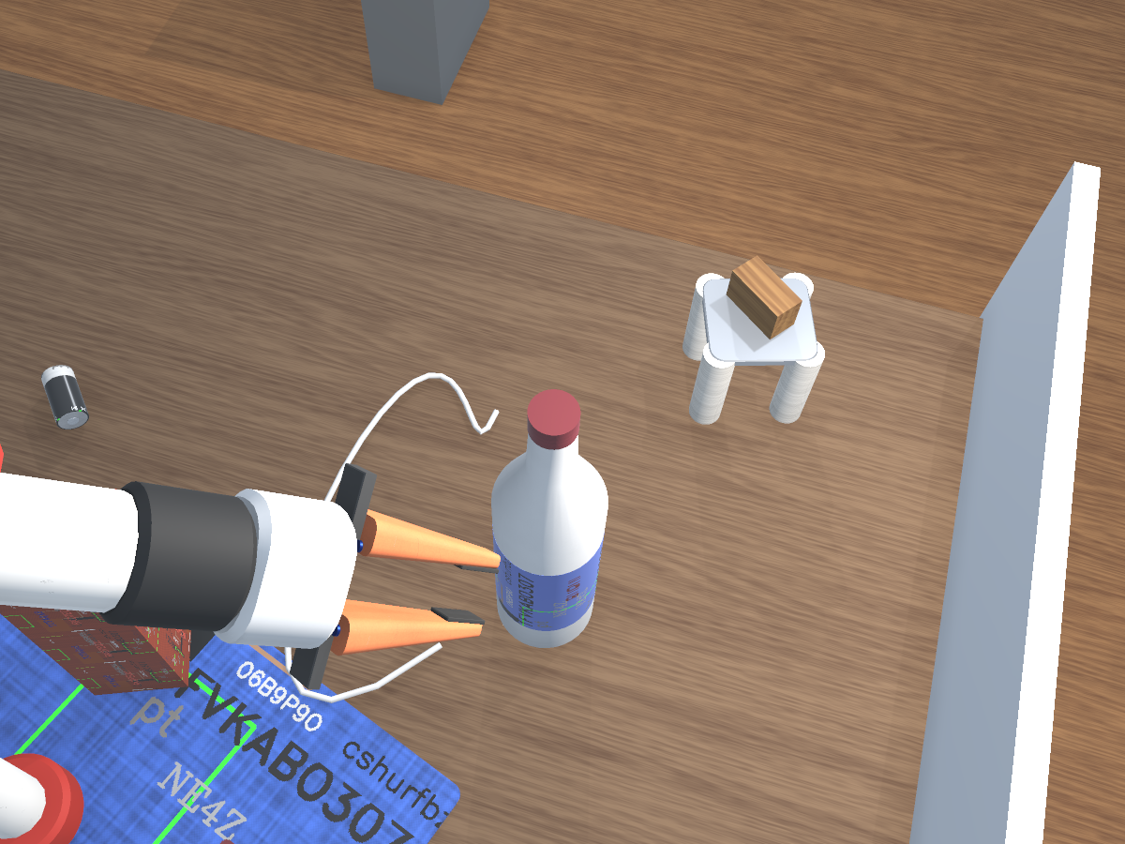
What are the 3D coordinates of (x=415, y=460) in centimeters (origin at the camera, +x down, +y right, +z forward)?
(3.3, -12.3, 96.3)

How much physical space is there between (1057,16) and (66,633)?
2.42 metres

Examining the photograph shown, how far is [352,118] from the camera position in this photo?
2.25 m

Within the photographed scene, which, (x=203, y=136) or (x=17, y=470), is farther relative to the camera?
(x=203, y=136)

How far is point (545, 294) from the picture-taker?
3.446ft

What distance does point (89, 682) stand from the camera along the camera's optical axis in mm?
828

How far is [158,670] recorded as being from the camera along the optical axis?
0.82m

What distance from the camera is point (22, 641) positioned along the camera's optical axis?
87.4 cm

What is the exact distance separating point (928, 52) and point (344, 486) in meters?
2.25

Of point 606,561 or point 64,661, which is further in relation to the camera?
point 606,561

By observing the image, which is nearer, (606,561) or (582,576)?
(582,576)

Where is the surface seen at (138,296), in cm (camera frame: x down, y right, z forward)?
(-11.3, -38.4, 103.6)

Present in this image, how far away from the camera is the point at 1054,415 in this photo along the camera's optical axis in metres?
0.77

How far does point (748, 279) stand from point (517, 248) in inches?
10.10

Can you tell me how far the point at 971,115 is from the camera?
230.4 centimetres

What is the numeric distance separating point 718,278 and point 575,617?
0.31 metres

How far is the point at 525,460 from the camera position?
2.295ft
